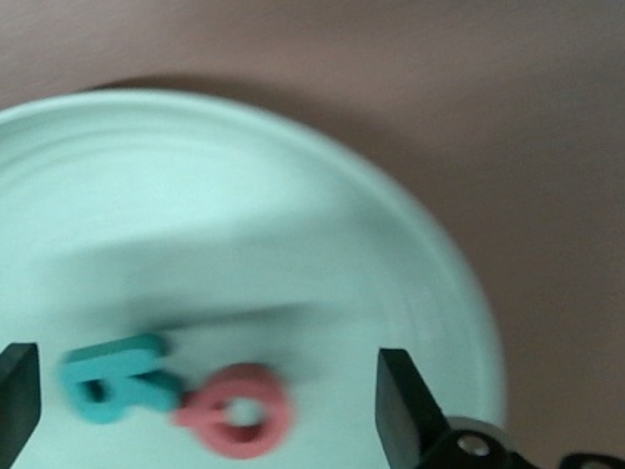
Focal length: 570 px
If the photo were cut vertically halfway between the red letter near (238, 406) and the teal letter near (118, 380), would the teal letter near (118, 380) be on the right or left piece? left
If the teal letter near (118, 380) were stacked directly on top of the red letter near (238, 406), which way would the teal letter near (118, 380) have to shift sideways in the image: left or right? right
